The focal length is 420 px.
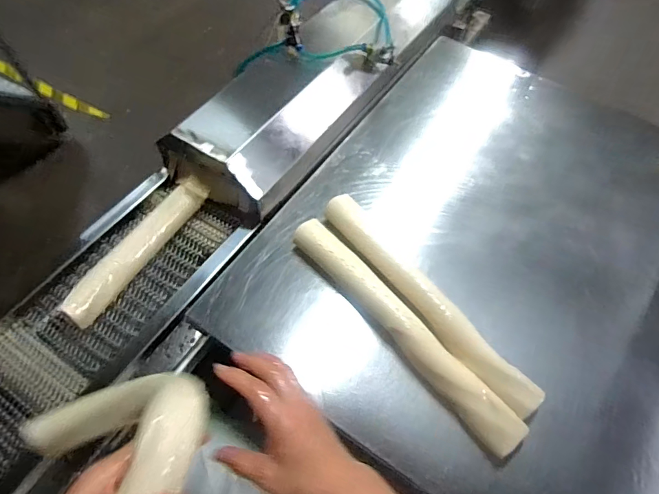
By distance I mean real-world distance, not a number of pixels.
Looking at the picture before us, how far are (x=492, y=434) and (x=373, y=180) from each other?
41.3 cm

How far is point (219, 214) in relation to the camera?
26.33 inches

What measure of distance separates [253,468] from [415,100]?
705 mm

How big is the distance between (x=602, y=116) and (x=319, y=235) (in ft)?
2.067

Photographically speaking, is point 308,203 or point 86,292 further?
point 308,203

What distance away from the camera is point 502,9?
176.6cm

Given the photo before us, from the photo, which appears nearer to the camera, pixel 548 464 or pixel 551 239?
pixel 548 464

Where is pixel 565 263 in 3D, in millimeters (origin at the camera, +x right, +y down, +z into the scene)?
(361, 26, 648)

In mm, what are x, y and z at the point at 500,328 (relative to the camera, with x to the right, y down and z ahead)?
(242, 115, 598)

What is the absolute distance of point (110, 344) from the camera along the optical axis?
0.558m

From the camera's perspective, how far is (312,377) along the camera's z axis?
1.788 ft

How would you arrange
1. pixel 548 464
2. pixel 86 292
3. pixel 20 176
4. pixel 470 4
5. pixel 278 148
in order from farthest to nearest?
pixel 20 176, pixel 470 4, pixel 278 148, pixel 86 292, pixel 548 464

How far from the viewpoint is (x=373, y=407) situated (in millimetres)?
529

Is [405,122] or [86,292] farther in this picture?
[405,122]

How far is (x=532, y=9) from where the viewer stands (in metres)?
1.787

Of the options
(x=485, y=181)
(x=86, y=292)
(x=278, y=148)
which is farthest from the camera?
(x=485, y=181)

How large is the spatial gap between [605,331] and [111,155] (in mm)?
2250

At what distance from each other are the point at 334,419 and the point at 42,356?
15.46 inches

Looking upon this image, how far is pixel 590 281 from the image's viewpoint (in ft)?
2.075

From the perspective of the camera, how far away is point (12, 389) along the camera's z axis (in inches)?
21.50

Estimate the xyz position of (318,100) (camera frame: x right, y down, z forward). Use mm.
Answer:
(-18, -239, 686)

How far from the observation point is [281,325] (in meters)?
0.575

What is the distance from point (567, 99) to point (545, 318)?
49.1 cm
